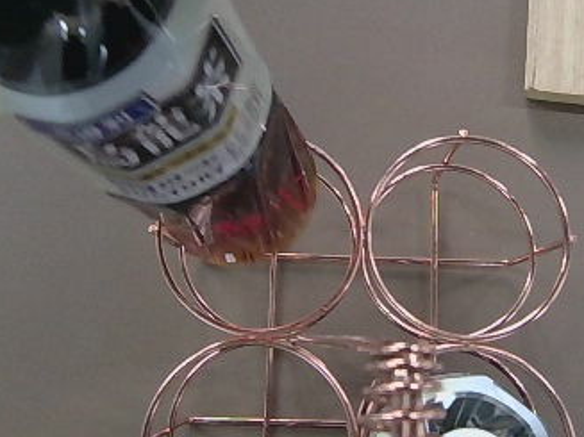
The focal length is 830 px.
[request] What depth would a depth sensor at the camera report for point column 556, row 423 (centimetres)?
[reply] 44.4 cm
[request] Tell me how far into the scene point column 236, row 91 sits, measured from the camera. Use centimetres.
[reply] 22.9 cm
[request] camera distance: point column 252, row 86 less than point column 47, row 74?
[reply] nope
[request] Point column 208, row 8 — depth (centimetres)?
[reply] 20.4 cm
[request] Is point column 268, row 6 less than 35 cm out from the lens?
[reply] nope
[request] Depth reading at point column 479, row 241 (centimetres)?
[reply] 46.0 cm
